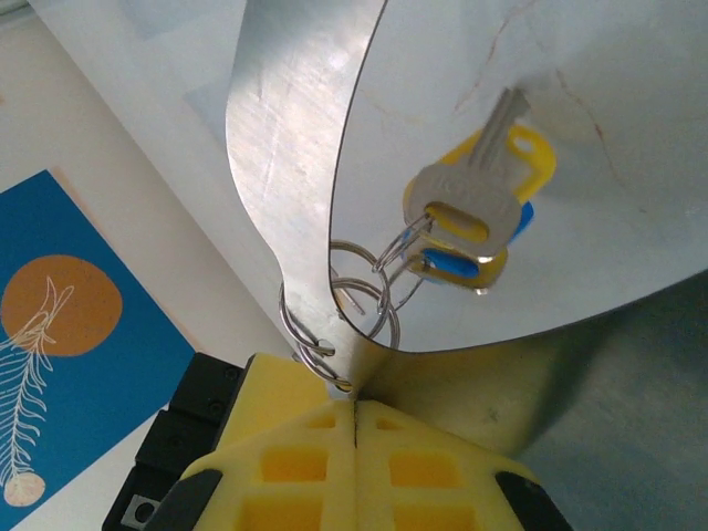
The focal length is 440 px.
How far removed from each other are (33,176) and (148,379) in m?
0.365

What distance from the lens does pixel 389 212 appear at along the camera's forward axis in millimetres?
206

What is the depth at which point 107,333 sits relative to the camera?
2.268 feet

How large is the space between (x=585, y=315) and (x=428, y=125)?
84 mm

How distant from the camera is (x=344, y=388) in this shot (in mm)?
92

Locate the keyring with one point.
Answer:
[459,202]

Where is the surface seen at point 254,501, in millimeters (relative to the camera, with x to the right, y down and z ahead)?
(-13, 32, 59)

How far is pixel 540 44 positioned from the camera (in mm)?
102

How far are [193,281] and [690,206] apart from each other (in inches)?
28.93

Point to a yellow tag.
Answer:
(522, 155)

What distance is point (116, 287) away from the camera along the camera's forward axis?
69.9 centimetres

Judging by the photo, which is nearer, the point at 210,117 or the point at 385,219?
the point at 385,219

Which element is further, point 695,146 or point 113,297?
point 113,297

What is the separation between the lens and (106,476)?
67.9 centimetres

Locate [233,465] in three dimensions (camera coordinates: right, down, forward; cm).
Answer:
(-1.8, 3.0, 6.5)

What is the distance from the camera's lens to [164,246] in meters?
0.729

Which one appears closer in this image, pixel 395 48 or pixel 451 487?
pixel 451 487

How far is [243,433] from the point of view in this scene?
0.351 ft

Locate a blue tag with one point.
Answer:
(443, 266)

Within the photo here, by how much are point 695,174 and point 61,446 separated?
82.5 centimetres
